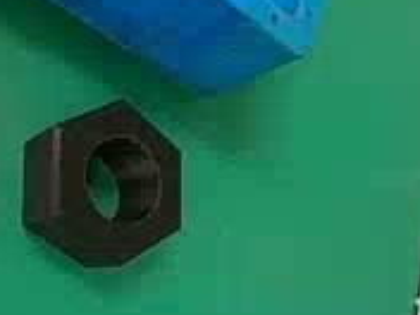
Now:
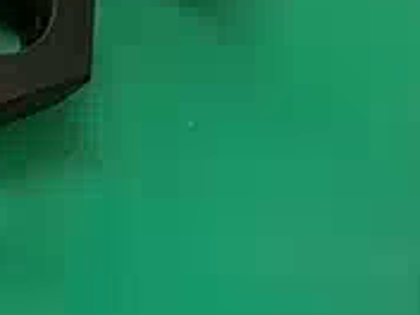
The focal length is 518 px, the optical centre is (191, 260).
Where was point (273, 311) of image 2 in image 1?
out of view
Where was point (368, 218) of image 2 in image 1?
[345, 286]
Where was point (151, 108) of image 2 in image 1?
[199, 227]
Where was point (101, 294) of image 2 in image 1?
out of view
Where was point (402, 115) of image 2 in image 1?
[365, 206]
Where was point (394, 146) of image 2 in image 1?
[361, 230]
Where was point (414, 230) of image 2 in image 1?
[377, 291]
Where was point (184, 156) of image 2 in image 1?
[221, 257]
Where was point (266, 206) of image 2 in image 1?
[275, 286]
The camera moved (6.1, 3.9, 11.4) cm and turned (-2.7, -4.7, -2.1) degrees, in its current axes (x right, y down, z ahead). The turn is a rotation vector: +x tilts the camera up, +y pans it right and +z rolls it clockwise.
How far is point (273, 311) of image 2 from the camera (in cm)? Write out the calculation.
Same point in image 1: out of view, so can't triangulate
Depth by eye: about 32.8 cm
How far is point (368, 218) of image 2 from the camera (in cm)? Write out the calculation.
Same point in image 1: (345, 286)
Lens distortion: small
With the camera's turn undone = (345, 286) rotated by (2.7, 4.7, 2.1) degrees = (392, 269)
Parallax in y = 269 - 218 = 51 px
Pixels from centre = 269 - 260 = 9 px
Depth = (focal length * move down - pixels from centre * move ahead) / parallax = (518 * 3.9 - 9 * 11.4) / 51 = (2020.2 - 102.6) / 51 = 1917.6 / 51 = 37.6 cm
